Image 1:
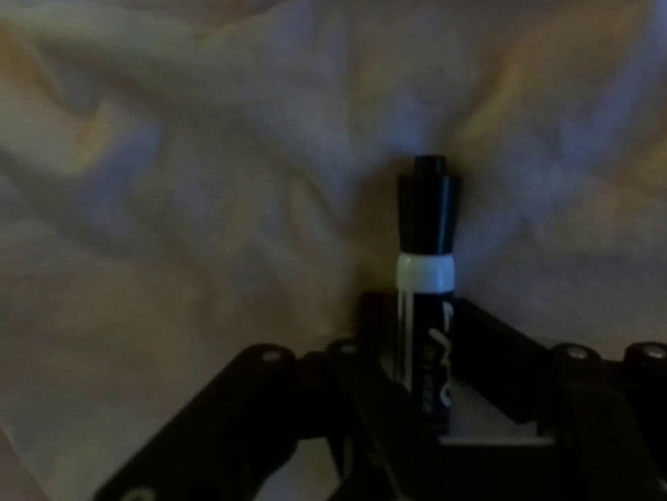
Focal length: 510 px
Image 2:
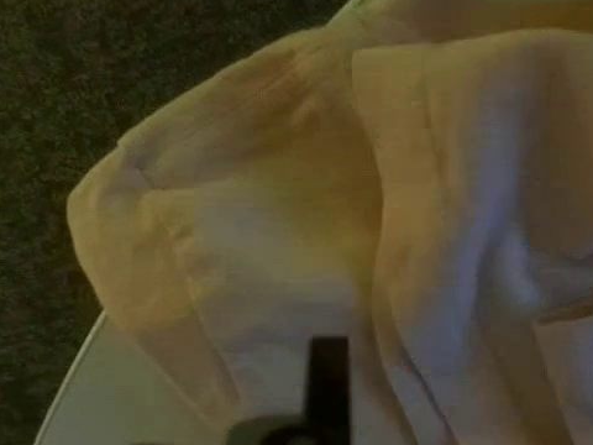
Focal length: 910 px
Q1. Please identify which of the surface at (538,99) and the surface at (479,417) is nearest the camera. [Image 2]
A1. the surface at (538,99)

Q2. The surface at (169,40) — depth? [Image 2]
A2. 41.7 in

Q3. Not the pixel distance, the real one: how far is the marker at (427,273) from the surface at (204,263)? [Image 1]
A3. 3.3 in

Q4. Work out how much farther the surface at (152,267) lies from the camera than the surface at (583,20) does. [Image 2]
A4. 1.6 in

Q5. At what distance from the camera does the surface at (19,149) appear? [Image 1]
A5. 7.5 in

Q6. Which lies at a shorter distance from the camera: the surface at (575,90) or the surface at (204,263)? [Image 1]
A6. the surface at (575,90)

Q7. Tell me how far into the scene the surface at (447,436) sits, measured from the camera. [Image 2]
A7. 10.4 in

